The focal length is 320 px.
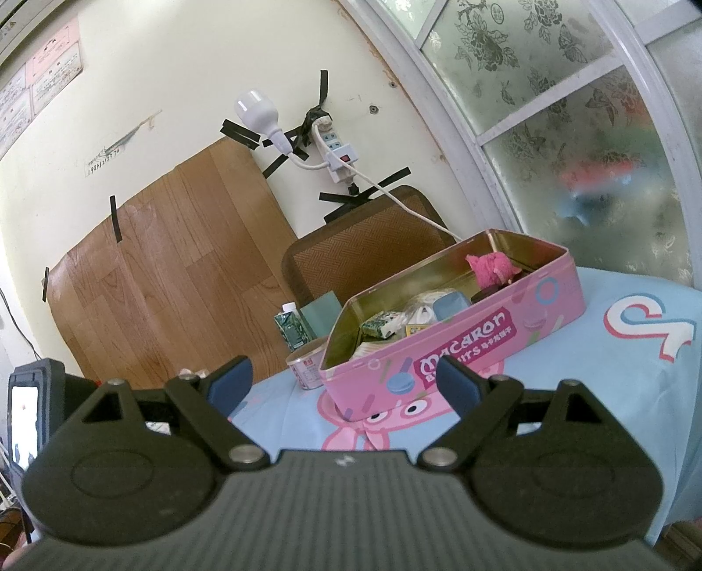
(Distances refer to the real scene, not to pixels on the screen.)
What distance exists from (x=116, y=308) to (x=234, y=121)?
55.0 centimetres

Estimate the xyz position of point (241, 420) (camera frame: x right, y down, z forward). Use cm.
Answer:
(-16.6, 22.8, 47.9)

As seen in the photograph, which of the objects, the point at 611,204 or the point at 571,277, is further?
the point at 611,204

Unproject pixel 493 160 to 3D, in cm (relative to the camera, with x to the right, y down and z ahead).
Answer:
(33.2, -26.5, 62.7)

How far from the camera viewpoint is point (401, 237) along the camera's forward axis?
2.251 ft

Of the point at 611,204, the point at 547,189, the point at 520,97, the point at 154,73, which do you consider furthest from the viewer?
the point at 154,73

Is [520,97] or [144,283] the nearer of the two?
[520,97]

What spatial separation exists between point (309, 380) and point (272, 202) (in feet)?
1.291

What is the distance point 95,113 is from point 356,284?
0.888 metres

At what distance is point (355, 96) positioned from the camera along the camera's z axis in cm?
69.2

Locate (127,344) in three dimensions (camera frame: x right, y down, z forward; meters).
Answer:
(-0.553, 0.165, 0.690)

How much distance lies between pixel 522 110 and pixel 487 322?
1.348 ft

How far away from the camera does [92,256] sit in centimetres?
66.2

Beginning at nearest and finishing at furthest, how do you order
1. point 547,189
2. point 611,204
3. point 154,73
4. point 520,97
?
point 611,204
point 520,97
point 547,189
point 154,73

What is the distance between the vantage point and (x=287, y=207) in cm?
69.8

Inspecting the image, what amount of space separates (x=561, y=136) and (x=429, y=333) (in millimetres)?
400

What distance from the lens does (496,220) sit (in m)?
0.696

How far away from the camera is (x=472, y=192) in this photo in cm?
70.3

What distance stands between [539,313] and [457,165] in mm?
533

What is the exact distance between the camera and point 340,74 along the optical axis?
0.685 m

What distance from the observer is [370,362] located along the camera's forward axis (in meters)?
0.302

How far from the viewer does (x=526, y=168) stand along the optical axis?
1.743 feet

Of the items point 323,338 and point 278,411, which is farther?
point 323,338
